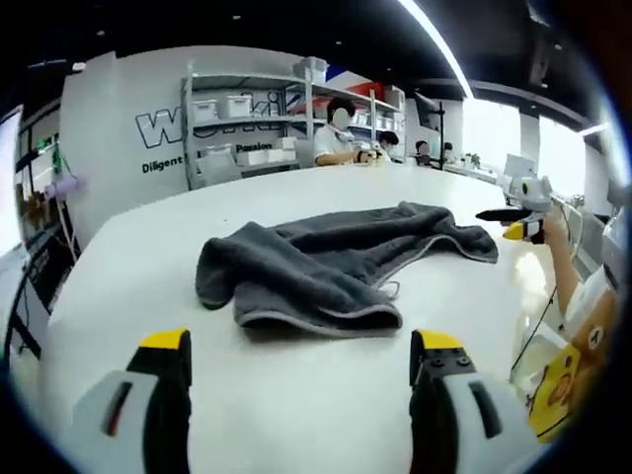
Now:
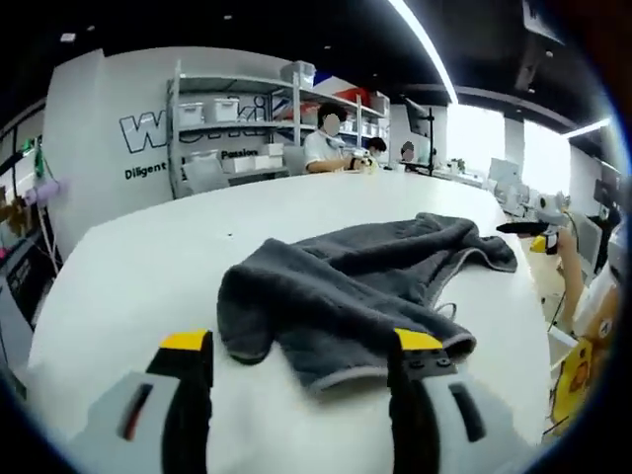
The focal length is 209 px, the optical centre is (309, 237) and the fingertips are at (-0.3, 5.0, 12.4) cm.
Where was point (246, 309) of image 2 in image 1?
[213, 269]
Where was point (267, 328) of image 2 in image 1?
[225, 283]
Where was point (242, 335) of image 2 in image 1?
[209, 286]
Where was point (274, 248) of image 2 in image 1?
[250, 227]
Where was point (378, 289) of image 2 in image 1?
[323, 263]
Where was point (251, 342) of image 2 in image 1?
[214, 291]
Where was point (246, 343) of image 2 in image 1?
[211, 292]
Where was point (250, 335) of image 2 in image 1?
[215, 286]
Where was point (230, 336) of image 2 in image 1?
[201, 287]
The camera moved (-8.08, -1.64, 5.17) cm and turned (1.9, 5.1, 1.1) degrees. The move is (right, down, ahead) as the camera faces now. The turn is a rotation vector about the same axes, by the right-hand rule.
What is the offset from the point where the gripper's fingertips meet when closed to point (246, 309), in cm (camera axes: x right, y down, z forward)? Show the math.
Same point in image 1: (213, 269)
Lens distortion: too large to triangulate
Depth by eye ≈ 17.4 cm
Right of the camera ≈ -5.6 cm
Down from the camera ≈ 6.4 cm
From the fingertips = (right, down, depth) - fingertips = (-5.6, 6.4, 17.4) - (-0.3, 5.0, 12.4) = (-5.3, 1.4, 5.0) cm
Between the fingers? no
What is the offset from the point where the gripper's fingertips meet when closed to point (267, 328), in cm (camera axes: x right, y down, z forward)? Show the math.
Same point in image 1: (225, 283)
Lens distortion: too large to triangulate
Depth by eye ≈ 17.1 cm
Right of the camera ≈ -3.7 cm
Down from the camera ≈ 8.0 cm
From the fingertips = (right, down, depth) - fingertips = (-3.7, 8.0, 17.1) - (-0.3, 5.0, 12.4) = (-3.4, 3.0, 4.7) cm
Between the fingers? no
